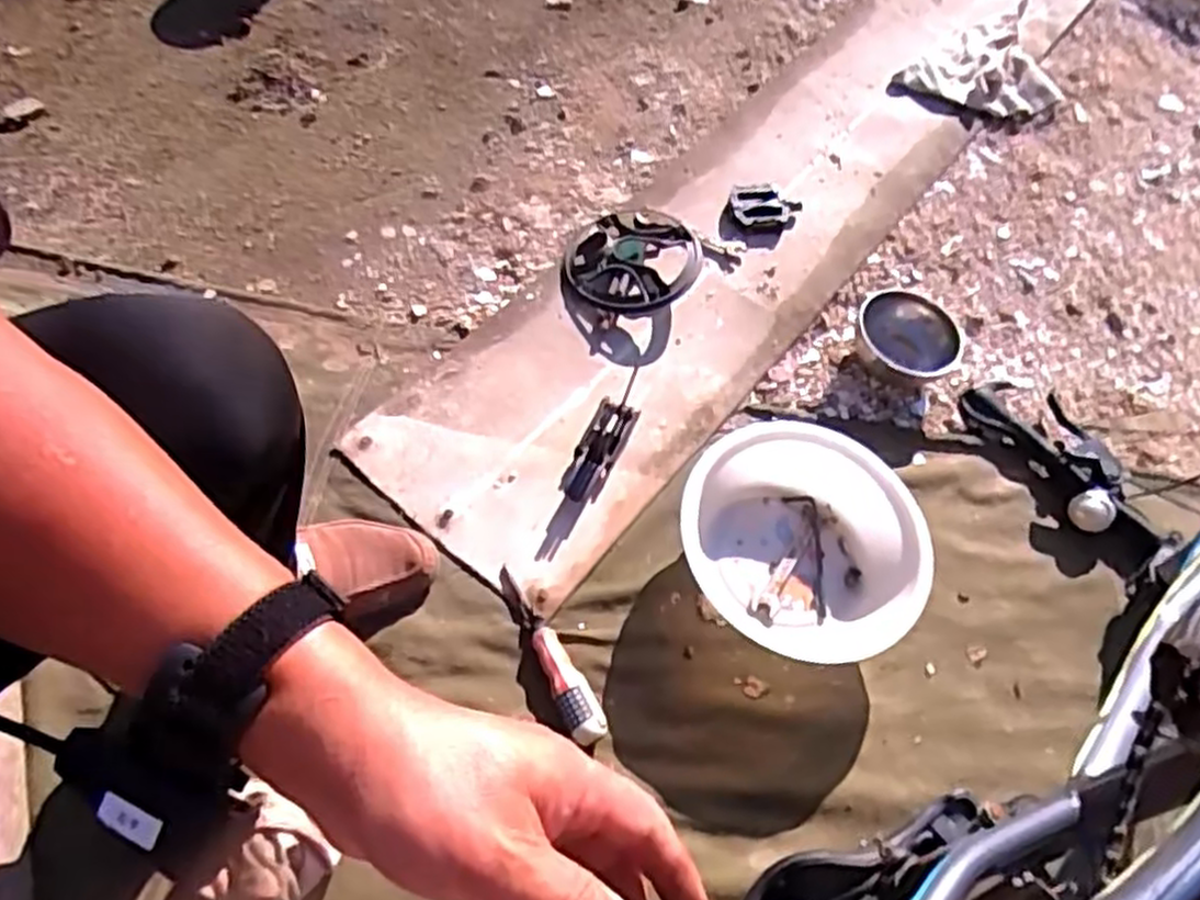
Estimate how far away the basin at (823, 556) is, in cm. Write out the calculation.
Endpoints: (681, 542), (932, 542)
True size ≈ 26.4 cm
Size in the image = 932 - 681 = 251 px
Focal length ≈ 820 px
Depth = focal length × true size / size in the image = 820 × 26.4 / 251 = 86.2 cm
